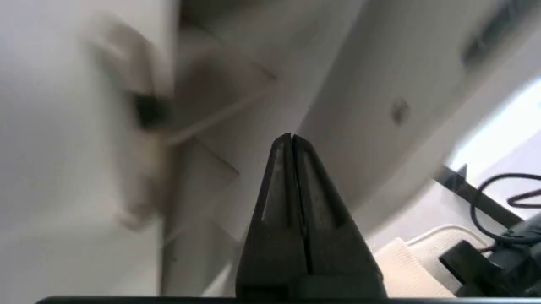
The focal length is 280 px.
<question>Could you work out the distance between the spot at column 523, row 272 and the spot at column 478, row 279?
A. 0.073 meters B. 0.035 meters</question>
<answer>B.</answer>
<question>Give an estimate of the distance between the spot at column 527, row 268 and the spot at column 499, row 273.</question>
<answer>0.022 meters</answer>
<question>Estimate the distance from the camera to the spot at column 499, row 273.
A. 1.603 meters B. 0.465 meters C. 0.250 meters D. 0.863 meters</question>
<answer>C.</answer>
